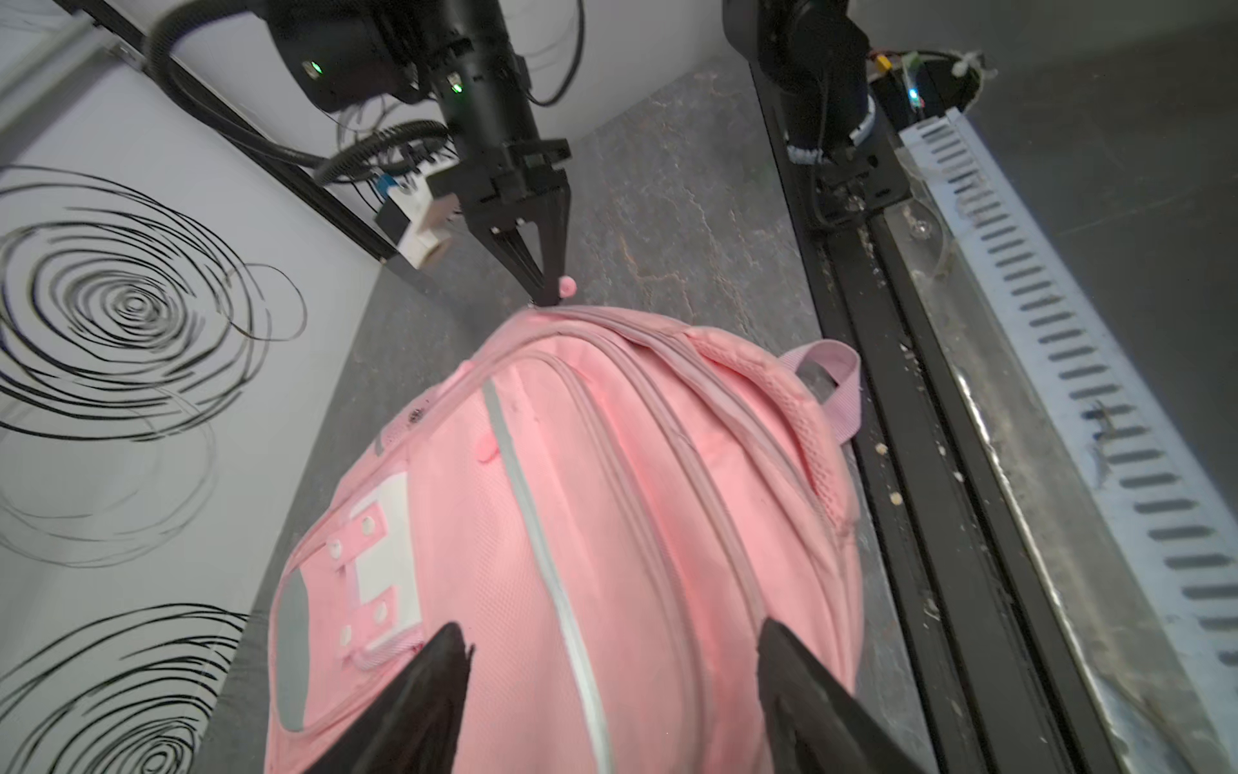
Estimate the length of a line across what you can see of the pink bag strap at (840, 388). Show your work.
True span ≈ 5.5 cm
Opposite edges: (808, 343), (860, 415)
Span in the image = √((860 − 808)² + (415 − 343)²) = 89 px
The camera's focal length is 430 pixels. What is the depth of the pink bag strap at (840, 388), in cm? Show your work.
Depth = focal length × true span / span in the image = 430 × 5.5 / 89 = 26.6 cm
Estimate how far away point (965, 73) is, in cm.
33.9
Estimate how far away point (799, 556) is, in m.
0.184
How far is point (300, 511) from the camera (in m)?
0.588
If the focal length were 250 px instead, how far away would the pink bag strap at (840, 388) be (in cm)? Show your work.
Depth = focal length × true span / span in the image = 250 × 5.5 / 89 = 15.4 cm
